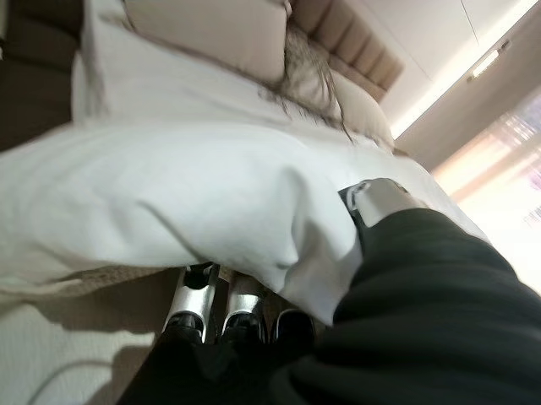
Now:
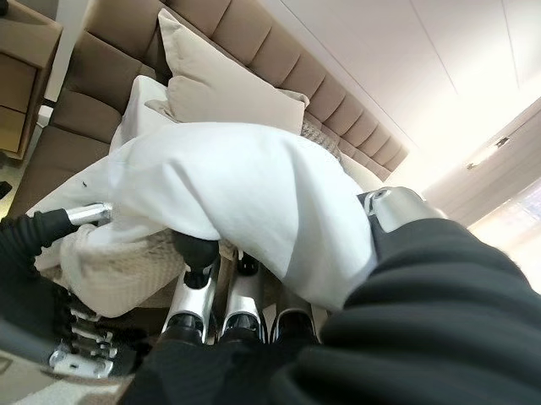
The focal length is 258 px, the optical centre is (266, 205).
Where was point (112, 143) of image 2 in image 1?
[75, 72]
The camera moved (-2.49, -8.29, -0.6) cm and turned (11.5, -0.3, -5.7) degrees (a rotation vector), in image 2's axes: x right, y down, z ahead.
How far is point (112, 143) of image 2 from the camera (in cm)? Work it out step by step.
Same point in image 1: (75, 72)
Lens distortion: small
Corrected for the turn = (75, 72) rotated by (-11.5, 0.3, 5.7) degrees = (103, 116)
Parallax in y = 116 - 143 = -27 px
Pixels from centre = 116 - 205 = -89 px
Depth = (focal length * move down - pixels from centre * move ahead) / parallax = (258 * (-8.29) - (-89) * (-0.6)) / (-27) = (-2138.82 - 53.4) / (-27) = -2192.22 / (-27) = 81.2 cm
